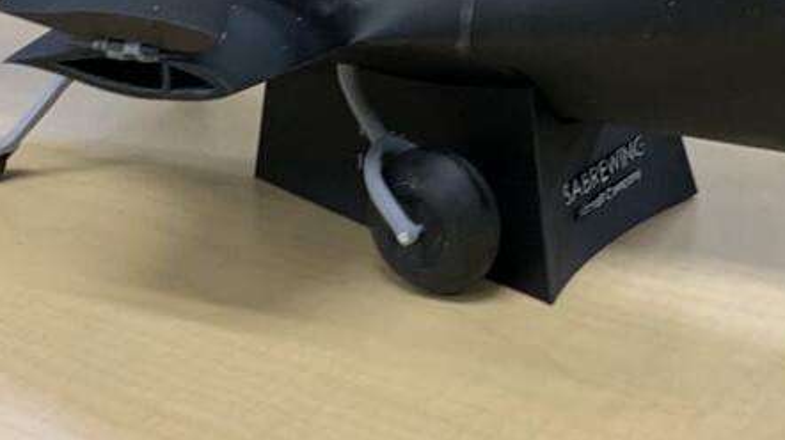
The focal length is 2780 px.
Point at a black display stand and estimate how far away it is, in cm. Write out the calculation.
Position in the image: (501, 144)
Endpoints: (263, 116), (686, 197)
Apparent span = sqrt((686 - 263)^2 + (197 - 116)^2) = 431 px
Actual span ≈ 32.7 cm
Depth = focal length * actual span / apparent span = 2780 * 32.7 / 431 = 210.9 cm
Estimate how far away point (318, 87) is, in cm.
217.0
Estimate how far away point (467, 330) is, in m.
2.052
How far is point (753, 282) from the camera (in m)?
2.085
